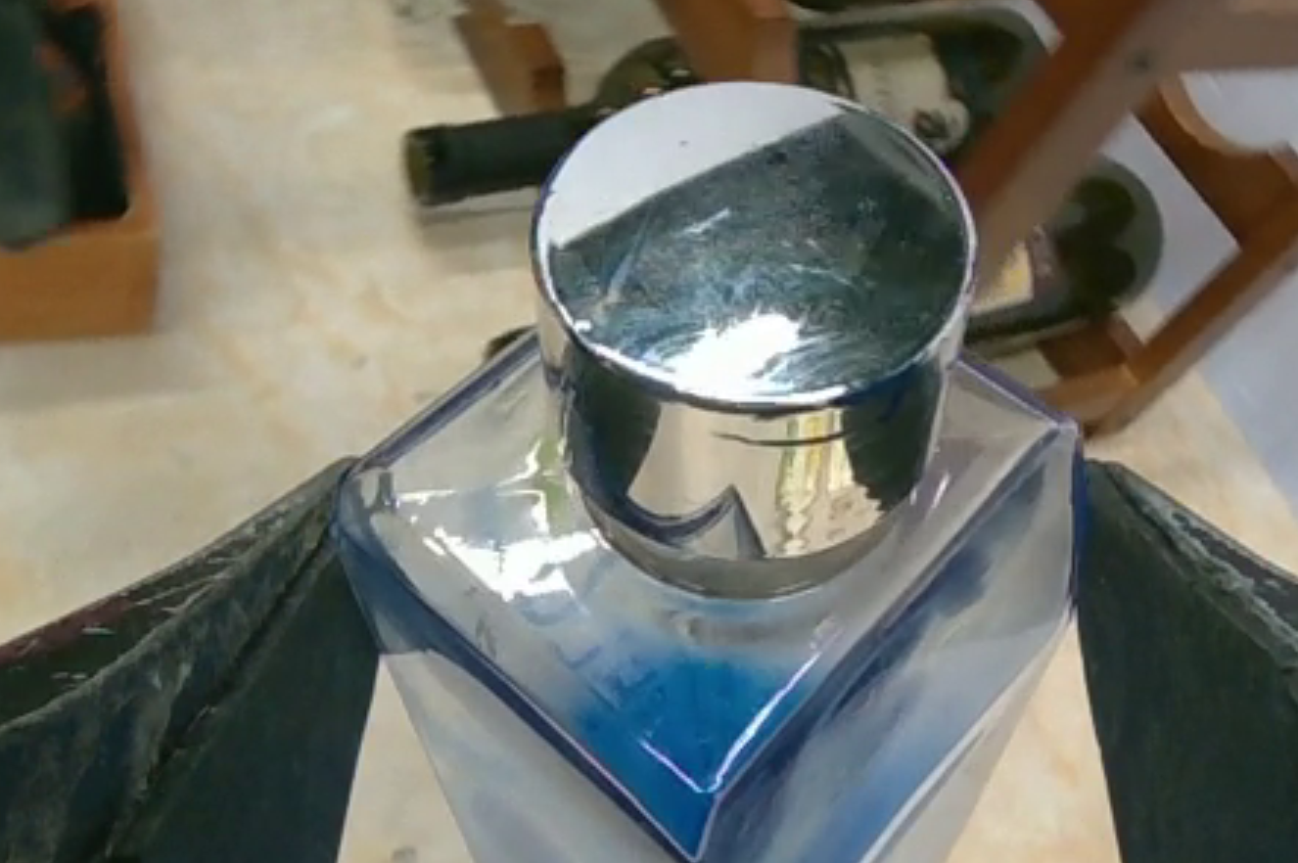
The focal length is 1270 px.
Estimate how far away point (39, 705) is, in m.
0.080
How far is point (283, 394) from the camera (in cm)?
41.5
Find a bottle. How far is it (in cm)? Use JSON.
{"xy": [709, 535], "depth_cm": 11.1}
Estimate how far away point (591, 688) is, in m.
0.114
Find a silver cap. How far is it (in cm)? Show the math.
Pixel: (753, 227)
Edges: (753, 83), (753, 594)
Span in the image = 594 - 83 = 511 px
Physical span ~ 4.6 cm
Depth = focal length * physical span / span in the image = 1270 * 4.6 / 511 = 11.4 cm
